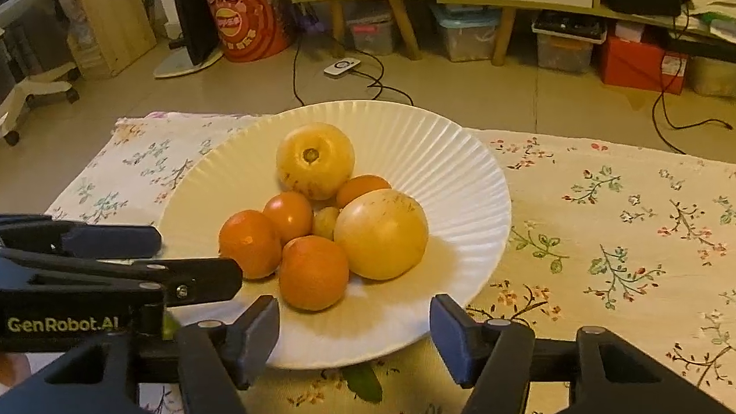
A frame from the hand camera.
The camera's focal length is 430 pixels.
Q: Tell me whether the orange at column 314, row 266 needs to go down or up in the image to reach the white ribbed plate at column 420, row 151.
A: up
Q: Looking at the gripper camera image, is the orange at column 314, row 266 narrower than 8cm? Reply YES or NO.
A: YES
